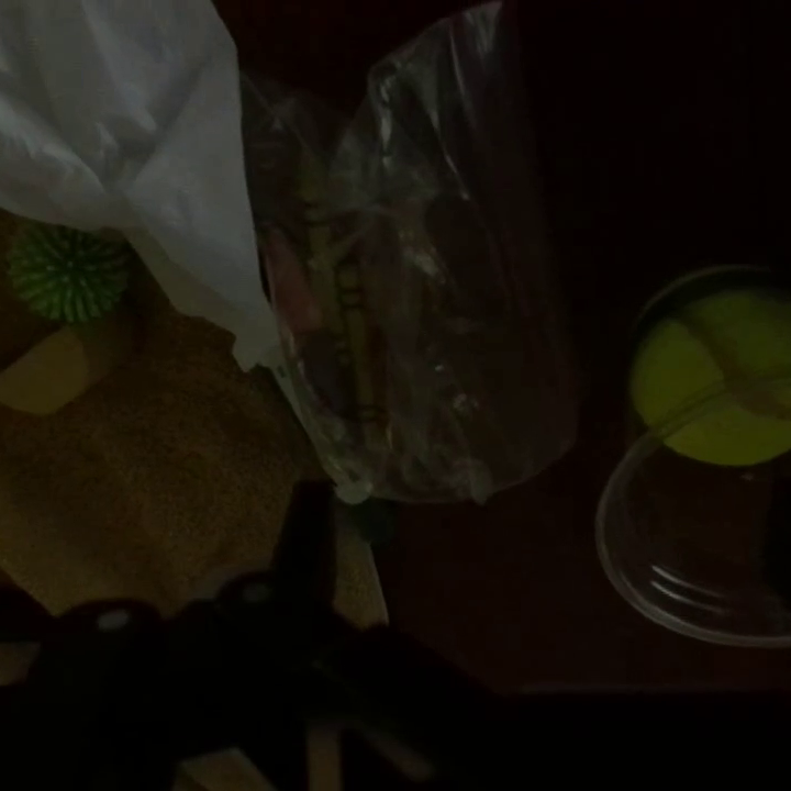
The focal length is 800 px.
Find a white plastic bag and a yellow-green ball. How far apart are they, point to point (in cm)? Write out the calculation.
White plastic bag: at (63, 100), depth ~ 21.7 cm
Yellow-green ball: at (742, 336), depth ~ 22.8 cm
Gap across the image ~ 19.8 cm
Depth gap = 22.8 - 21.7 = 1.1 cm
Total distance = sqrt(gap across the image**2 + depth gap**2) = sqrt(19.8**2 + 1.1**2) = 19.8 cm
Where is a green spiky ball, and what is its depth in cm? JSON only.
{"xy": [68, 265], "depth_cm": 26.2}
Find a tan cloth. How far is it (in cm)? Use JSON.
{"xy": [107, 501], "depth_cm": 36.2}
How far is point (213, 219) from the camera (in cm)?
23.3
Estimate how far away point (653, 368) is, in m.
0.244
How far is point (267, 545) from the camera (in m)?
0.370
